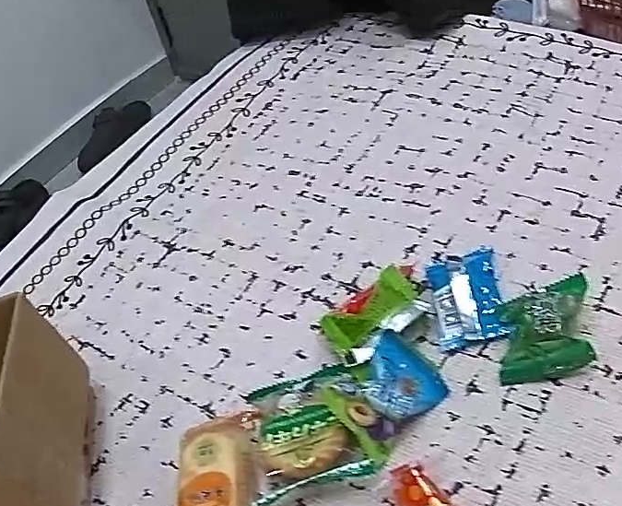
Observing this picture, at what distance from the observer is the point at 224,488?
1.066ft

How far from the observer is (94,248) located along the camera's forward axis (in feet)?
1.768

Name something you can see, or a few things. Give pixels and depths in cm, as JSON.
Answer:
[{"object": "patterned cloth", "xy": [579, 196], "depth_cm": 45.2}]

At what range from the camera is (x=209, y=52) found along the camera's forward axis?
167.8 centimetres

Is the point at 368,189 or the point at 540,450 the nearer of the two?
the point at 540,450

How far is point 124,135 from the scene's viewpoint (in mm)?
1579

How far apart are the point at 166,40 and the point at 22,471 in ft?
5.344

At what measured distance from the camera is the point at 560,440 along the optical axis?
317 mm

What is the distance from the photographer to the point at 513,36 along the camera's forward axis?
1.980ft

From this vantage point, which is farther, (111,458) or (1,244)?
(1,244)

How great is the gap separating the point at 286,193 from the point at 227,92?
0.187 meters

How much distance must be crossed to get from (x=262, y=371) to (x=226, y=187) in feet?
0.643

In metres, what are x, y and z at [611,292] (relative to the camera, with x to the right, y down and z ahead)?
(0.177, 0.019, 0.379)

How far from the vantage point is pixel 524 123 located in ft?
1.695

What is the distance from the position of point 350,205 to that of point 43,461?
0.279m

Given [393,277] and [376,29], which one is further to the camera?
[376,29]

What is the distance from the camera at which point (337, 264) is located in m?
0.458

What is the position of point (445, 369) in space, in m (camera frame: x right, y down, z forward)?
(0.075, 0.063, 0.372)
